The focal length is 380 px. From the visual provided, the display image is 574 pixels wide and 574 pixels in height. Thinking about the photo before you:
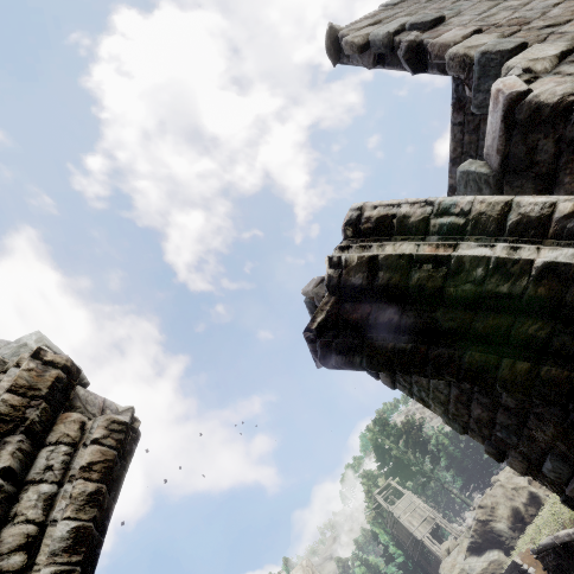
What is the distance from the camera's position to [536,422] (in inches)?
199

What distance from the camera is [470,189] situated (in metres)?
3.80

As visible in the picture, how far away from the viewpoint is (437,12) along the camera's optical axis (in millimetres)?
5731

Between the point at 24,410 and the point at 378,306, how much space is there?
185 centimetres

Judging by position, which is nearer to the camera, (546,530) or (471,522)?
(546,530)

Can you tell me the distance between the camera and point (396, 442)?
4488 centimetres

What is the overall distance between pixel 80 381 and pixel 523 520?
33.0 meters

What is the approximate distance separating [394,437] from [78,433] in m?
49.2

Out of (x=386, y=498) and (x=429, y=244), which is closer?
(x=429, y=244)

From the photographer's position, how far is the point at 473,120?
9.21 meters

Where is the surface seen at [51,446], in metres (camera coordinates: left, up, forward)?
(1.16, -0.81, 1.90)

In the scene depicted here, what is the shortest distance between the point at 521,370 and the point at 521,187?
2.42 m

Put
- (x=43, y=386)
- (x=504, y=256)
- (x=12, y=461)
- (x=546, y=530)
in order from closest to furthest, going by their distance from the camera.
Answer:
(x=504, y=256) → (x=12, y=461) → (x=43, y=386) → (x=546, y=530)

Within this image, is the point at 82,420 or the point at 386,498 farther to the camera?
the point at 386,498

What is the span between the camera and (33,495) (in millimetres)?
1731

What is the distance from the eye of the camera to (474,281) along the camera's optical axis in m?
1.72

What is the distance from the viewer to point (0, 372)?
2065mm

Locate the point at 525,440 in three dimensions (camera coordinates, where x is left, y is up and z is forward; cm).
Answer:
(-373, -240, 548)

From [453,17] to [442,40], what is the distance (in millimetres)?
1281

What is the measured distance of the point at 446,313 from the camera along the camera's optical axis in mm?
1829

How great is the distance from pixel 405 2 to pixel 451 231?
22.2ft

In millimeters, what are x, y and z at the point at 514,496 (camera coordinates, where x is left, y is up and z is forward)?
(-16989, -15657, 25943)

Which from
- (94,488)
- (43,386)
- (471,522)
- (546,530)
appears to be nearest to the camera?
(94,488)
